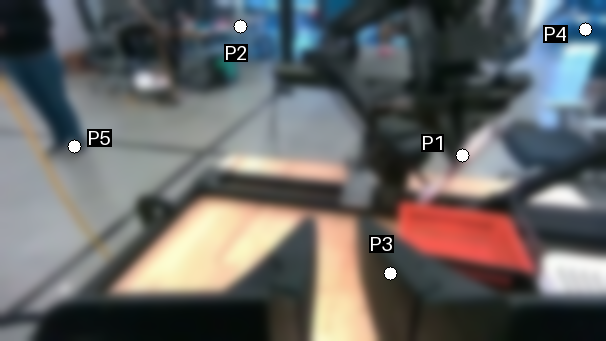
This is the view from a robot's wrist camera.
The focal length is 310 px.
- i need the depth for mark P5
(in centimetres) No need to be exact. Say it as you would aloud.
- Two hundred seventy-two centimetres
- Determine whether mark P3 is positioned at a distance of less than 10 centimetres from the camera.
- Yes
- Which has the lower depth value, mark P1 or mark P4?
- Mark P1
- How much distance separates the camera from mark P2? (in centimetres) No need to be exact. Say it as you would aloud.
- Five hundred one centimetres
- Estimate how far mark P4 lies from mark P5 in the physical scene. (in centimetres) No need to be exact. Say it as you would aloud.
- Six hundred sixty-nine centimetres
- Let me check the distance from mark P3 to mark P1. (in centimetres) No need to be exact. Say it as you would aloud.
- Thirty centimetres
